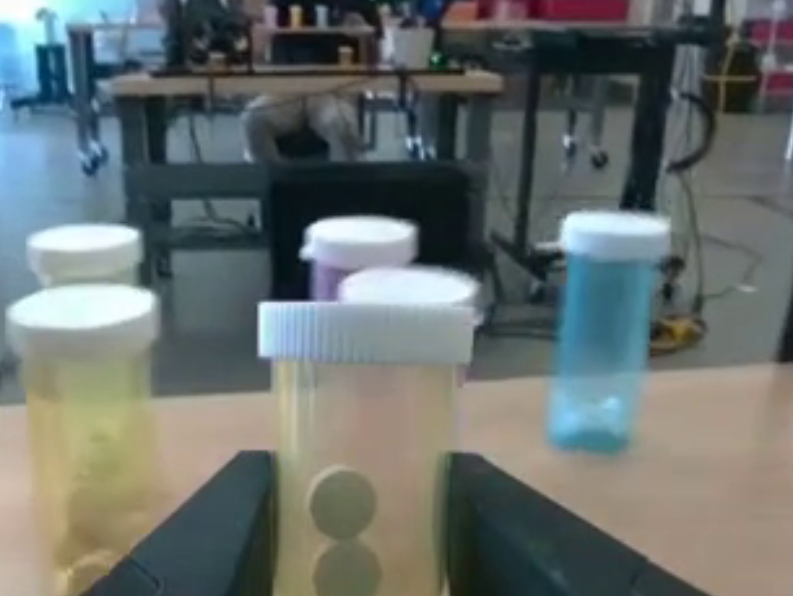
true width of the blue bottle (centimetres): 2.3
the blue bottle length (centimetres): 6.6
